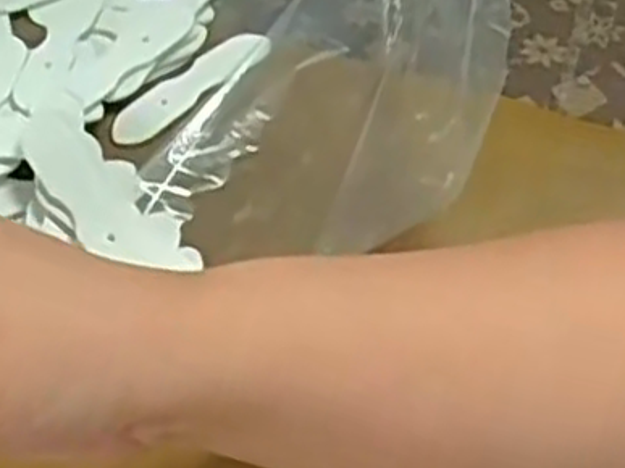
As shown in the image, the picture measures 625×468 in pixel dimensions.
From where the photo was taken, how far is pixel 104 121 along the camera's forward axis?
0.452 meters

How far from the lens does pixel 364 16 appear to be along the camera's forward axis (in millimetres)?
512

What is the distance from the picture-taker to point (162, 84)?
1.534 feet

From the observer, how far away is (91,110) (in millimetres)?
449

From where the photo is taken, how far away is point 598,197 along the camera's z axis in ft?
1.418

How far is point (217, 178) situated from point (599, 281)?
0.582ft

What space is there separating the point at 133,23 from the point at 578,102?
0.688ft

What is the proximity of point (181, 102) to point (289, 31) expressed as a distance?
6.8cm

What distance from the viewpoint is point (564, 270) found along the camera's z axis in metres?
0.329

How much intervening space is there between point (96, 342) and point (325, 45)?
0.844ft

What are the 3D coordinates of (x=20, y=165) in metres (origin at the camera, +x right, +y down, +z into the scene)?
(-0.117, -0.028, 0.426)

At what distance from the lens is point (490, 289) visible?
1.052 feet

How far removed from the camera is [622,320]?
31.6 cm

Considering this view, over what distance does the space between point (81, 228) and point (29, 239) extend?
0.123 meters

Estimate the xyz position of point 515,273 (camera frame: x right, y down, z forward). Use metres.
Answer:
(0.063, 0.012, 0.326)

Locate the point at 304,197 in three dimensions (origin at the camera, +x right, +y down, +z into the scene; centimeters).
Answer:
(-0.3, -1.6, 44.2)

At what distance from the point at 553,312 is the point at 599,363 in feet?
0.066

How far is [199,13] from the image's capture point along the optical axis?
481 millimetres
